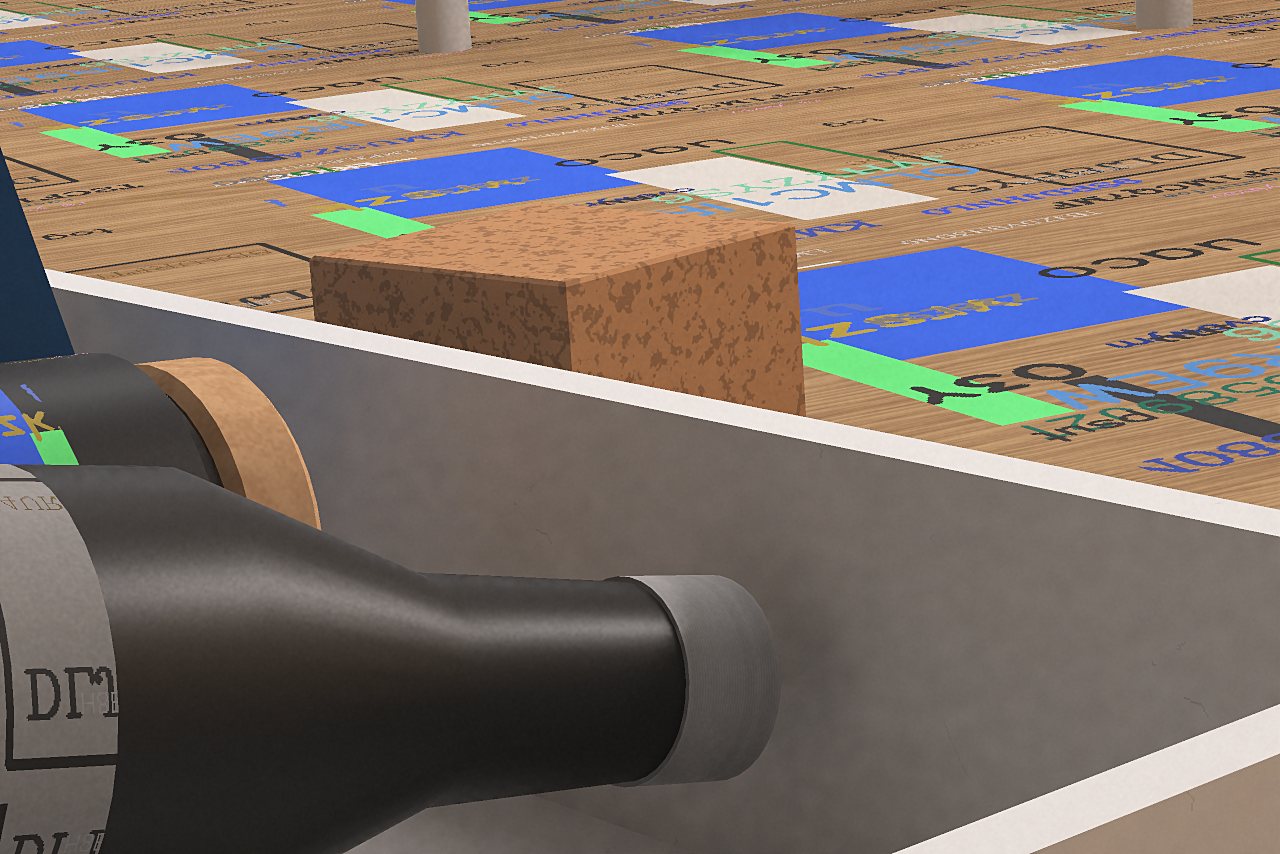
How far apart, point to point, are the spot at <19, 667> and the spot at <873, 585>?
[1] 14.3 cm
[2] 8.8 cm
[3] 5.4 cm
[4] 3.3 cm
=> 1
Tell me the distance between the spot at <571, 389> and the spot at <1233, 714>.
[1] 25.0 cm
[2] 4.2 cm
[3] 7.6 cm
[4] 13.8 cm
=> 4
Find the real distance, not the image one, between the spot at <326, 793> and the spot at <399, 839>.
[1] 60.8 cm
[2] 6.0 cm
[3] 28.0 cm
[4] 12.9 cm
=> 4
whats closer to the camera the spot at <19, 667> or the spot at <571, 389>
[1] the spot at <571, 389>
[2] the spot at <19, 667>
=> 2
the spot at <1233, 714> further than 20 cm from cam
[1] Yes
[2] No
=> 1
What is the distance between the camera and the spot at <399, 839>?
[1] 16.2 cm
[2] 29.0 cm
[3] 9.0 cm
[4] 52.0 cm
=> 4
